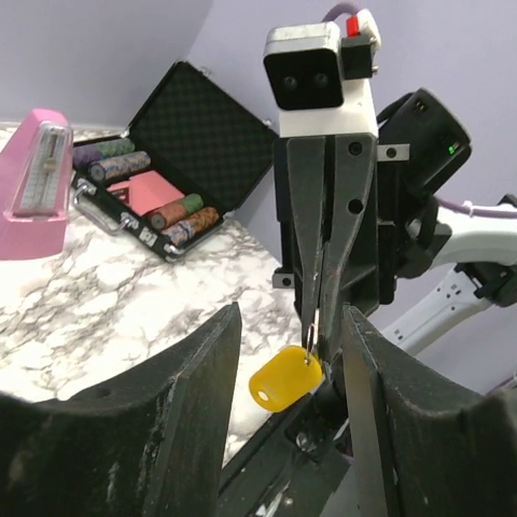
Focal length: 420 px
The yellow tag lies roughly 0.05 m from the fingertips.
